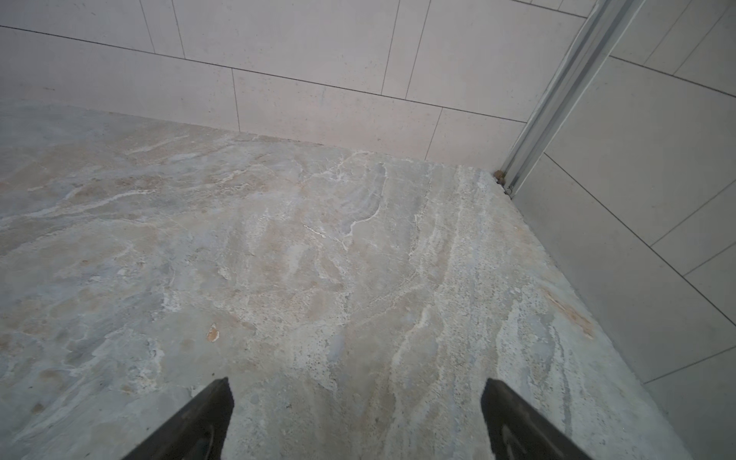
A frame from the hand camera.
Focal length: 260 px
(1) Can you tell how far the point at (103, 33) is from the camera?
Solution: 331 millimetres.
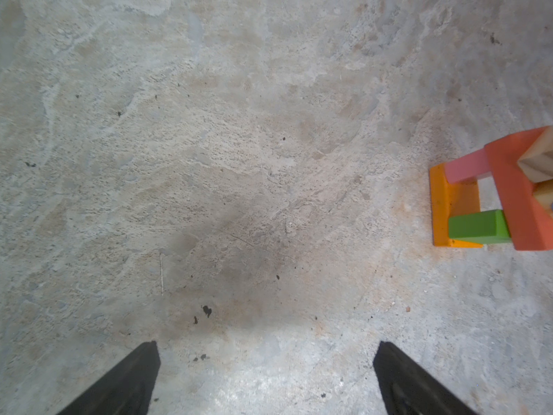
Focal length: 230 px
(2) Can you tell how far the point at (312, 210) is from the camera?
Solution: 168 millimetres.
